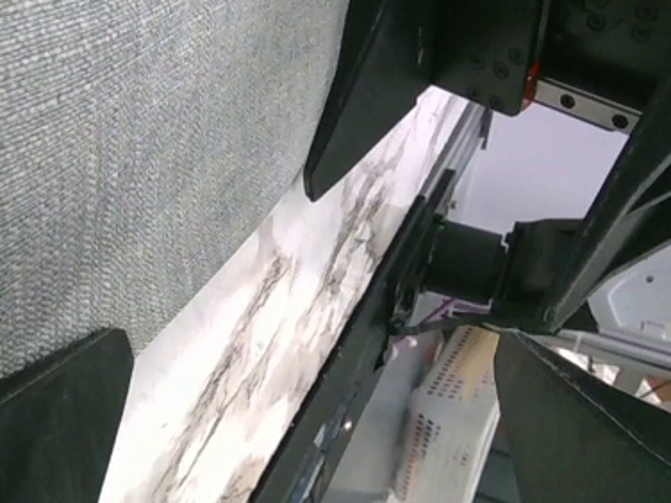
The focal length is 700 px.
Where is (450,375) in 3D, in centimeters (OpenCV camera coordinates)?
(14.5, 15.7, 88.4)

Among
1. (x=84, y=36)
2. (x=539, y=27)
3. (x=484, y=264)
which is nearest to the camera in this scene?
(x=84, y=36)

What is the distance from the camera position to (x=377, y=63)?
0.238m

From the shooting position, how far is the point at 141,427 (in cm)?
18.5

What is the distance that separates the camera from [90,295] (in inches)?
5.62

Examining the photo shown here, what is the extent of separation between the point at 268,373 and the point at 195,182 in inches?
5.10

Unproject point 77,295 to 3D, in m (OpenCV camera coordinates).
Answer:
(-0.052, 0.009, 0.139)

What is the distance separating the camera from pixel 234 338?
23.5 centimetres

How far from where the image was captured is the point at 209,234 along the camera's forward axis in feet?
0.622

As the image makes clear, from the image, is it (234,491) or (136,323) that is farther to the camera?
(234,491)

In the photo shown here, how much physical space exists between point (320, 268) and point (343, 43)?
11.2 cm

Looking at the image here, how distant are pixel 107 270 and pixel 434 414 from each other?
0.772 m

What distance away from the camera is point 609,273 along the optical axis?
8.26 inches

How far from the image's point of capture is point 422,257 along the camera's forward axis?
560 millimetres

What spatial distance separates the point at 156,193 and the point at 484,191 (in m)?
0.762

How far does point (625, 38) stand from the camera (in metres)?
0.232

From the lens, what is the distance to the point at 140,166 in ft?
0.483

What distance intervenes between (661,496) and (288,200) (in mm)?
189

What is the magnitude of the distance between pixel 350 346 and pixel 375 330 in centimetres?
6.6

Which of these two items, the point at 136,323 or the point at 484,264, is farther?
the point at 484,264

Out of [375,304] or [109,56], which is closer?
[109,56]

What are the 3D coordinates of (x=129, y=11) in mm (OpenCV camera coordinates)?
(-39, -45, 130)

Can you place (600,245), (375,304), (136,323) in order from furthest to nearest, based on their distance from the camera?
(375,304)
(600,245)
(136,323)
